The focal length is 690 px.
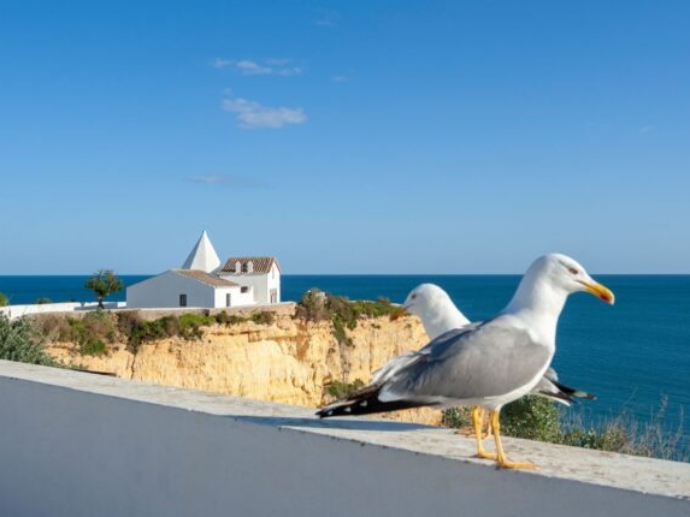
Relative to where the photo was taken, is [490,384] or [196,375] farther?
[196,375]

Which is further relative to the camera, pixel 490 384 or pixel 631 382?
pixel 631 382

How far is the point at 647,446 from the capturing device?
6099 millimetres

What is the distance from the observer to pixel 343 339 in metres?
32.9

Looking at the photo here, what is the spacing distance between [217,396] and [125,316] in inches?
926

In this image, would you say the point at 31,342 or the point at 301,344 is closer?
the point at 31,342

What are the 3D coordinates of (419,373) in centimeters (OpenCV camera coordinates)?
(25, 39, 232)

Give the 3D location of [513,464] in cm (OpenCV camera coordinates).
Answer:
(54, 66, 216)

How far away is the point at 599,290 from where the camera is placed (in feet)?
7.83

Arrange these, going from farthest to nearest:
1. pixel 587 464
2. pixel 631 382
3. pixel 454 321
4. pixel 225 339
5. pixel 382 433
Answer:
pixel 631 382, pixel 225 339, pixel 454 321, pixel 382 433, pixel 587 464

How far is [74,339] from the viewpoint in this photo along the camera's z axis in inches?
905

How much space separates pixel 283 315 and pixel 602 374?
76.1ft

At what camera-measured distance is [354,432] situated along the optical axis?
2.67 m

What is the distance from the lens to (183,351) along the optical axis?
2605 centimetres

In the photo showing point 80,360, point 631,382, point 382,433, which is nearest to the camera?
point 382,433

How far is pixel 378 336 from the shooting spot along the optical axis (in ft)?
115

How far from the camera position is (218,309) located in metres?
29.1

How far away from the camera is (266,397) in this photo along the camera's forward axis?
28670mm

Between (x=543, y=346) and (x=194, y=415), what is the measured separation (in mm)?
1635

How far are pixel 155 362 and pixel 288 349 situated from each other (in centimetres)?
639

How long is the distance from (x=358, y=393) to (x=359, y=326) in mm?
31857

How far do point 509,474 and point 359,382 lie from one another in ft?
101

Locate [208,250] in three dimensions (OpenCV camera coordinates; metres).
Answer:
(-8.64, -0.49, 44.09)
